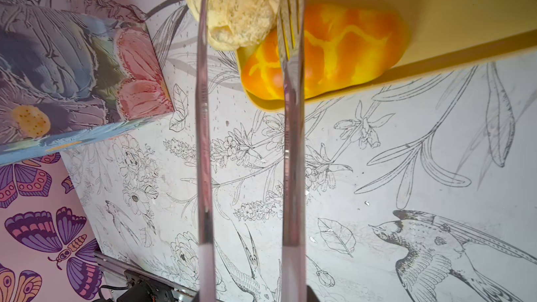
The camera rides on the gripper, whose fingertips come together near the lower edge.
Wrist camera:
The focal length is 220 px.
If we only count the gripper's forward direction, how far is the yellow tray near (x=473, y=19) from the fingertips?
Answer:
0.101 meters
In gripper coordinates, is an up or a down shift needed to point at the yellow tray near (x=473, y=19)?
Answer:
Up
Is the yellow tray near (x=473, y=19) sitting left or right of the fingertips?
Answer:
Right
